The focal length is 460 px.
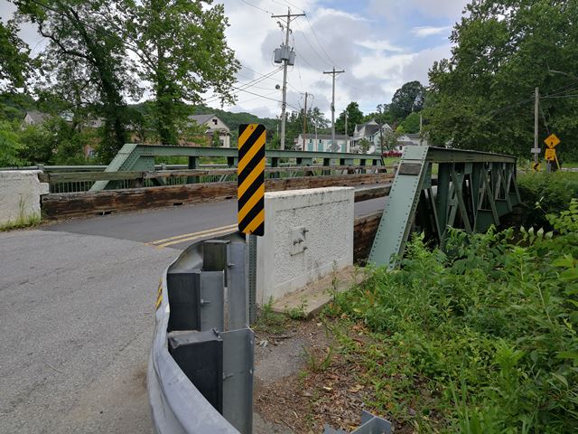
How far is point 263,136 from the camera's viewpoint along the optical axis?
4148 millimetres

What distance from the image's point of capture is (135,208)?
33.9ft

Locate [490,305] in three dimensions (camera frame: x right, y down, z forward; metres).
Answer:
(2.25, 0.98, 5.11)

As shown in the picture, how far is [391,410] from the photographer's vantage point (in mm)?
3330

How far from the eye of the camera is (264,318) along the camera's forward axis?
4.78m

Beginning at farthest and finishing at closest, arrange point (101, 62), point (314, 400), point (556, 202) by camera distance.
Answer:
1. point (101, 62)
2. point (556, 202)
3. point (314, 400)

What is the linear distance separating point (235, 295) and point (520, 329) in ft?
8.70

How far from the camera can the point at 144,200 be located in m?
10.5

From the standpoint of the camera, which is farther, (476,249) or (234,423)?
(476,249)

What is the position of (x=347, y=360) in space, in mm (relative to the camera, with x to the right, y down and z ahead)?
(524, 1287, 4117)

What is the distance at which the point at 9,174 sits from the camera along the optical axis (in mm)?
8234

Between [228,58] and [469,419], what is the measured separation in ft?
89.3

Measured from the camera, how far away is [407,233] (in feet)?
25.2

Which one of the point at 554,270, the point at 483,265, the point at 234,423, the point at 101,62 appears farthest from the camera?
the point at 101,62

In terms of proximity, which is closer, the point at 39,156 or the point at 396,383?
the point at 396,383

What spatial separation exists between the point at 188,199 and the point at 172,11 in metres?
15.6

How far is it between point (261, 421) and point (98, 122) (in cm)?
2502

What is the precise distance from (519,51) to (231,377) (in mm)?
42722

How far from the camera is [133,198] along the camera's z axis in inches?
405

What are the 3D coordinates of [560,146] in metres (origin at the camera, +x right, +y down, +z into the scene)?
(23.86, -6.23, 40.25)

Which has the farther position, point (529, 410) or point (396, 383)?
point (396, 383)

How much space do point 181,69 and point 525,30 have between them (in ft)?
103

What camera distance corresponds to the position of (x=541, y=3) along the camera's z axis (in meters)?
37.2
